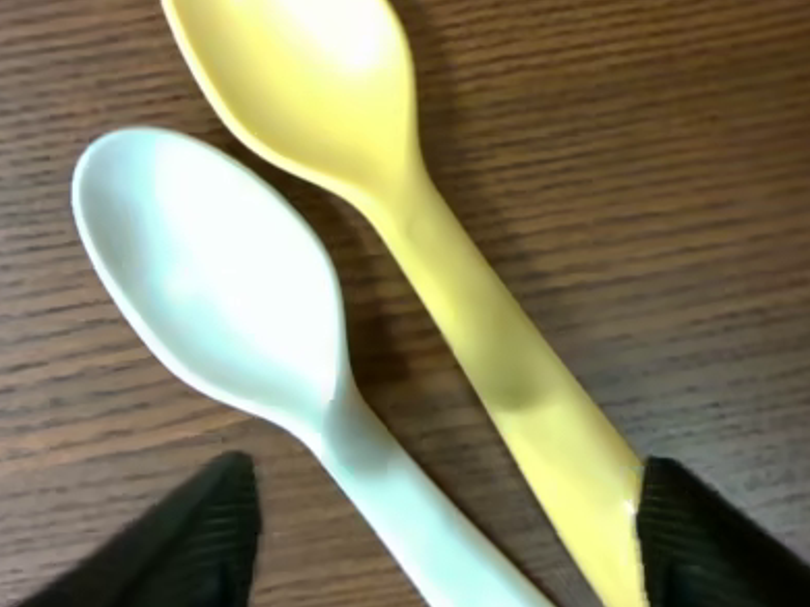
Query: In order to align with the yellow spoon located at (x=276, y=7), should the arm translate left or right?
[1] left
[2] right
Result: 1
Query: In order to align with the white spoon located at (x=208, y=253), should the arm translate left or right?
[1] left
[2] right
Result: 1
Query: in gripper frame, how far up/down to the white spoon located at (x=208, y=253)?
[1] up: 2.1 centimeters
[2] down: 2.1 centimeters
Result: 1
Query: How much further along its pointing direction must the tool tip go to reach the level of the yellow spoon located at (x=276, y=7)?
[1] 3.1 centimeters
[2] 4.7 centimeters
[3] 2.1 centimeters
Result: 2
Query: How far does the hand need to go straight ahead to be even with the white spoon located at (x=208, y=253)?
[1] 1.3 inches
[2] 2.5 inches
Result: 1
